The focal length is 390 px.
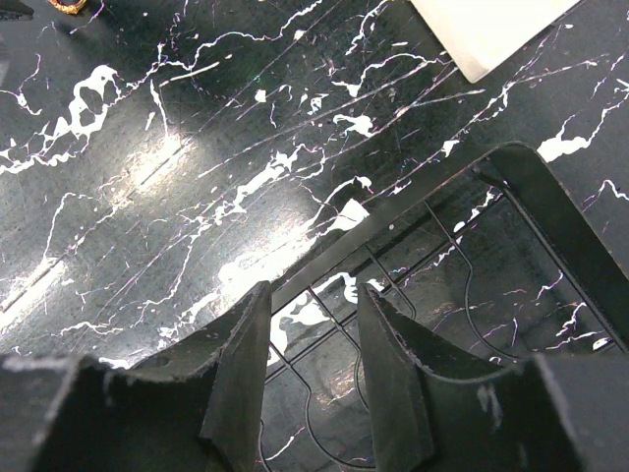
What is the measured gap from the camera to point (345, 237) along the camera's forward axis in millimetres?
214

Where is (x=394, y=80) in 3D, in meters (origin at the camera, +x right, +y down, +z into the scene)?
(0.039, -0.082, 0.197)

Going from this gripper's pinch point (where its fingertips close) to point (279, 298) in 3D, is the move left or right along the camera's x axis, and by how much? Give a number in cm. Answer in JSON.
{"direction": "left", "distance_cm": 2.1}

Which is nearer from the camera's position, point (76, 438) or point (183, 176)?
point (76, 438)

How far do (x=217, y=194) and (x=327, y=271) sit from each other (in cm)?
7.6

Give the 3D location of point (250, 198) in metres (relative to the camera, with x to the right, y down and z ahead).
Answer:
(-0.038, -0.024, 0.216)

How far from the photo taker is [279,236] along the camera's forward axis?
0.218 meters

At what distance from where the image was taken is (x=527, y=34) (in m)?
0.158

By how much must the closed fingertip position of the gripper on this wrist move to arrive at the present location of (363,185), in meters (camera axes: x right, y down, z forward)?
(0.026, -0.049, 0.059)

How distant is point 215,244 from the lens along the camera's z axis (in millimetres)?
223

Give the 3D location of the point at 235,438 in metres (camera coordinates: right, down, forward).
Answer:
(-0.018, 0.043, 0.083)

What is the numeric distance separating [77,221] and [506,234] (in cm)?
24.7

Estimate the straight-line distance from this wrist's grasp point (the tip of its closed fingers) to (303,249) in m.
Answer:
0.071

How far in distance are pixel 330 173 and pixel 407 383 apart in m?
0.154

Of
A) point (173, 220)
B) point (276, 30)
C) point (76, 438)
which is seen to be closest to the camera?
point (76, 438)

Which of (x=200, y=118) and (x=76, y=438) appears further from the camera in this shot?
(x=200, y=118)

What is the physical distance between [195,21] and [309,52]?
0.063 meters

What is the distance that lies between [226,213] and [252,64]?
8.2 cm

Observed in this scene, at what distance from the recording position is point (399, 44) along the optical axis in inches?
7.60

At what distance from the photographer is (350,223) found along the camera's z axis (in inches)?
8.37

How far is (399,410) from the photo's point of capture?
0.075 metres

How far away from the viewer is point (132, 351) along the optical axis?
0.796 feet

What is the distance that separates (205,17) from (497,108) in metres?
0.159

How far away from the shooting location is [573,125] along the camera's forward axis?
0.192 m

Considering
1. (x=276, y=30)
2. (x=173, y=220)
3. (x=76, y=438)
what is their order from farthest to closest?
(x=173, y=220) > (x=276, y=30) > (x=76, y=438)

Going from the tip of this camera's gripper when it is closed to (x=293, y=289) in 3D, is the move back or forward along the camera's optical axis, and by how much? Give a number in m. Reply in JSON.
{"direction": "forward", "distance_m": 0.073}

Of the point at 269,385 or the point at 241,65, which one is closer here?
the point at 241,65
